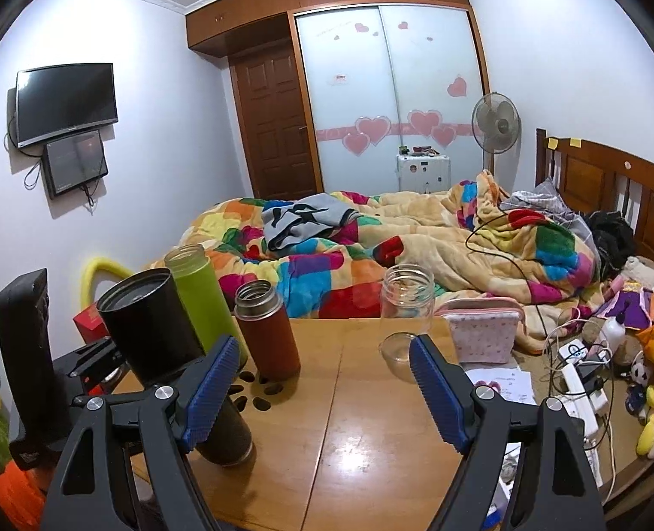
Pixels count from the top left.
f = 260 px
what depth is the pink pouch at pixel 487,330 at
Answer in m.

0.45 metres.

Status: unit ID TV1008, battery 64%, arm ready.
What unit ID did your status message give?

TV1008

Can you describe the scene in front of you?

I'm looking at a bedroom with a wooden table up close, holding a few bottles and a glass jar. Behind it is a bed heaped with a crumpled, colourful blanket. Further back there's a white wardrobe with pink hearts, a brown door and a screen mounted on the wall.

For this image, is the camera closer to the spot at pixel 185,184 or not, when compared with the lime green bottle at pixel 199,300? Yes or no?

no

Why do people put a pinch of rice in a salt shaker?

The rice soaks up moisture, which helps keep the salt from clumping.

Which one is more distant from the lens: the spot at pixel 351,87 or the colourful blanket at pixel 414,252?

The spot at pixel 351,87, it's more distant.

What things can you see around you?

I can see a green bottle, a tall black tumbler, a brown thermos, a glass jar, a pink pouch, a bed with a colourful blanket, a fan, a wardrobe and a wall-mounted screen.

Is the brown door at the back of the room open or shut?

The brown door is shut.

